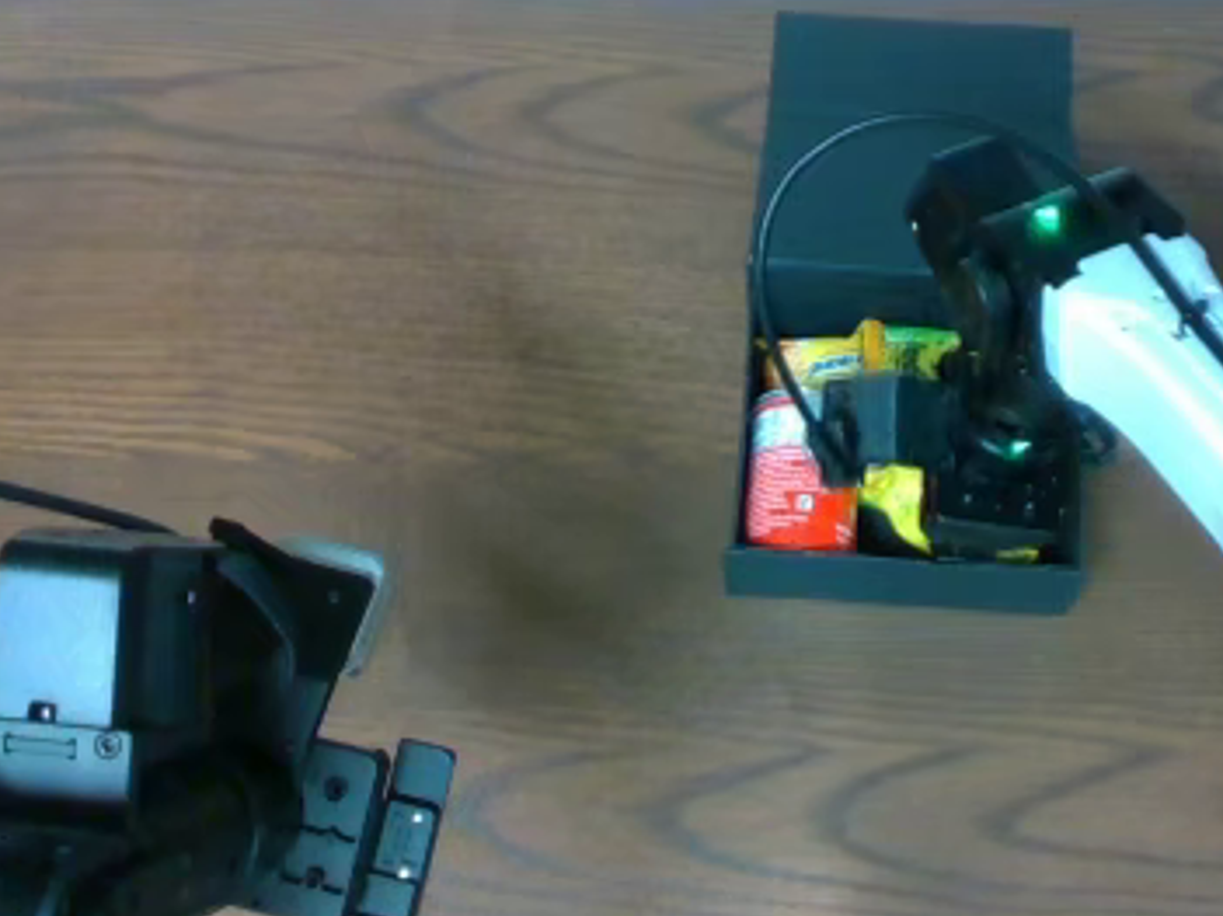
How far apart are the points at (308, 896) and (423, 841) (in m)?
0.043
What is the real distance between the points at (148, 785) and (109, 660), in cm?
5.9
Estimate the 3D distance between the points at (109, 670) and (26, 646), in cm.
2.4
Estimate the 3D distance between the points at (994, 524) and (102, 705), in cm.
45.8
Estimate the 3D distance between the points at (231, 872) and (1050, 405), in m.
0.401
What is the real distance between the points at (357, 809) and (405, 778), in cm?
2.9
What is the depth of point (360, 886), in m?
0.562
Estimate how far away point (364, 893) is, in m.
0.575
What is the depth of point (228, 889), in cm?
50.8
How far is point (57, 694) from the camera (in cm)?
43.1
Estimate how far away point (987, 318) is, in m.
0.652
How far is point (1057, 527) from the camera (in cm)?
79.1
